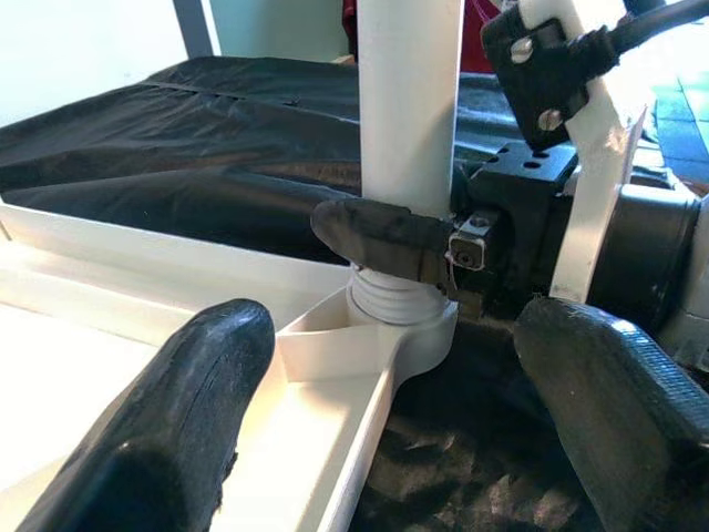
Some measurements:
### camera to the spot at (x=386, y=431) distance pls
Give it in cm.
17.0 cm.

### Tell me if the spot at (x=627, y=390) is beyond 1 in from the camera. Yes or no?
Yes.

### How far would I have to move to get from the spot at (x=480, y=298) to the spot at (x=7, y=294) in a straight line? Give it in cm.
24.6 cm.

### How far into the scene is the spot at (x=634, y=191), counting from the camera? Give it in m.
0.126 m.

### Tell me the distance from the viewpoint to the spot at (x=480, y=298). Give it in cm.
13.7 cm.

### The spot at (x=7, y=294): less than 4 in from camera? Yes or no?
No.

